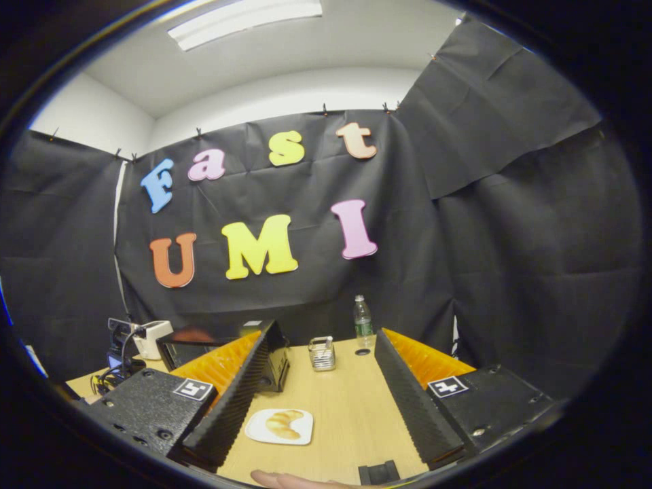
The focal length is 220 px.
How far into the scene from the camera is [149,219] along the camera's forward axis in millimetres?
982

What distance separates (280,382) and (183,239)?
3.077ft

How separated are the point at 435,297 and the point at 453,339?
0.967 ft

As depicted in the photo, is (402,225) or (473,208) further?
(402,225)

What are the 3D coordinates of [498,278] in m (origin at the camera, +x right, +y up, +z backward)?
(0.626, -0.135, -0.595)

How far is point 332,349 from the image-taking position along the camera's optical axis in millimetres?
596

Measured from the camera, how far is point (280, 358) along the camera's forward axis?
1.794 ft

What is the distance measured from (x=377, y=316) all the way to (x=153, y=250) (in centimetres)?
125.6

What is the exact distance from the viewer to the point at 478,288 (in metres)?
0.709

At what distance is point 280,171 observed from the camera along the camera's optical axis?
1091mm

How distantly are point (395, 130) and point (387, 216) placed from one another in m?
0.688

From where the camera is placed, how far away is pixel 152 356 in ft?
1.854

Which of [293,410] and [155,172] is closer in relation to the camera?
[293,410]

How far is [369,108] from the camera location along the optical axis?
124.7 centimetres

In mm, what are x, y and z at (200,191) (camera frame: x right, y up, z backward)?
(-694, 342, -1039)

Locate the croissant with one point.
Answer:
(284, 425)

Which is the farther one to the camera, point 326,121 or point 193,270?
point 326,121

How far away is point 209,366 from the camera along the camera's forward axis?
0.285ft
